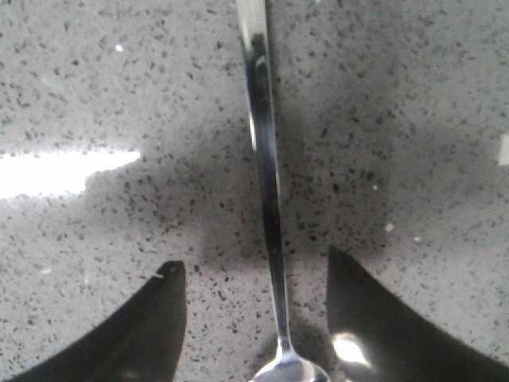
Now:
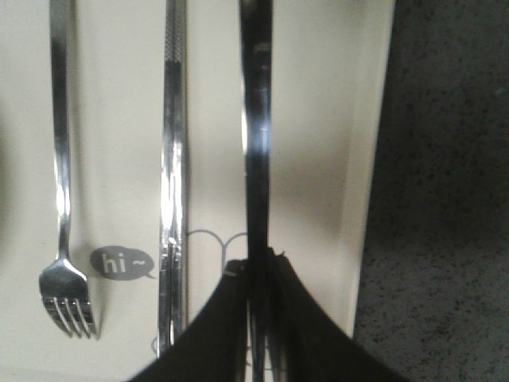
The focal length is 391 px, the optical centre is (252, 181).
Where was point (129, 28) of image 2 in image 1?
out of view
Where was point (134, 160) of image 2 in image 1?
out of view
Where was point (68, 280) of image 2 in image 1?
out of view
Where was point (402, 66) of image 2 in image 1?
out of view
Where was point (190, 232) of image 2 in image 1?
out of view
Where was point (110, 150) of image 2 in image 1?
out of view
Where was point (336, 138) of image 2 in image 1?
out of view
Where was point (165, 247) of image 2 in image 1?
out of view
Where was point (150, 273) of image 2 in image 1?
out of view
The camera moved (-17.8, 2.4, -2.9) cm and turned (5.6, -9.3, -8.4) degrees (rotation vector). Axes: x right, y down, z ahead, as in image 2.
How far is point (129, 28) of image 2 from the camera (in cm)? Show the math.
In image 1: out of view, so can't triangulate
Depth by eye ≈ 17.3 cm
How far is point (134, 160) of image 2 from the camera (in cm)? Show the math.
In image 1: out of view, so can't triangulate
Depth by eye ≈ 18.4 cm
